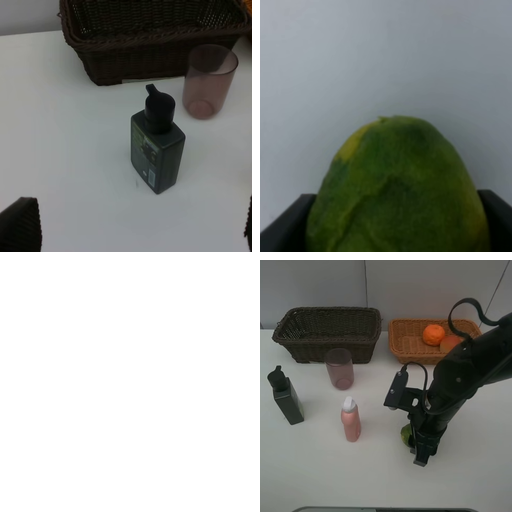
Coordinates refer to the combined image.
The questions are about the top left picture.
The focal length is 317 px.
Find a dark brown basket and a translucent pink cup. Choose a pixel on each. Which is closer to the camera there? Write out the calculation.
Dark brown basket: pixel (163, 57), depth ≈ 50.8 cm
Translucent pink cup: pixel (209, 81), depth ≈ 42.9 cm
Comparison: 42.9 < 50.8
Closer: translucent pink cup
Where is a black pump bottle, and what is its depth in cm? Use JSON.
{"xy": [157, 149], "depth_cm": 34.1}
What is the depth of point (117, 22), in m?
0.619
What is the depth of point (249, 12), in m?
0.511
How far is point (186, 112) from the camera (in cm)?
50.5
